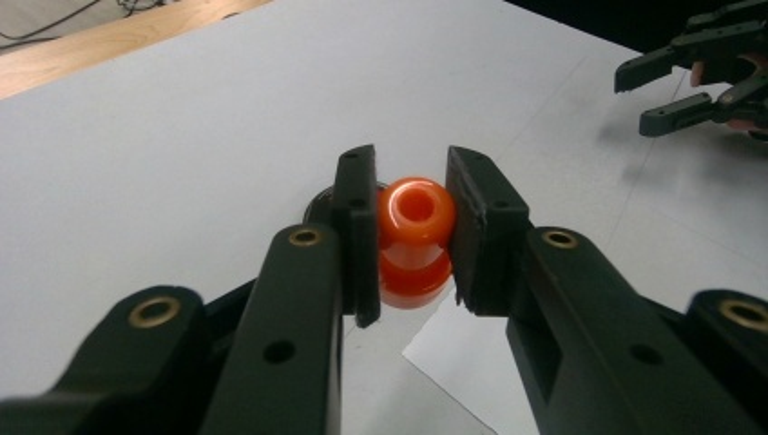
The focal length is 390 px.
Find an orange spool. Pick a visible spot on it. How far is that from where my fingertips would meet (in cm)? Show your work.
Where the fingertips would meet: at (401, 200), depth ≈ 10.8 cm
Orange spool: at (417, 212), depth ≈ 10.3 cm
Forward = object depth − fingertip depth = 10.3 − 10.8 = -0.5 cm
Right of the fingertips ≈ 0.4 cm
Down from the fingertips ≈ 0.3 cm
Distance = √(forward² + right² + down²) = √((-0.5)² + 0.4² + 0.3²) = 0.7 cm
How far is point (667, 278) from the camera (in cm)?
24.1
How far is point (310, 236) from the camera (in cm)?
7.8
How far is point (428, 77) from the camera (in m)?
0.353
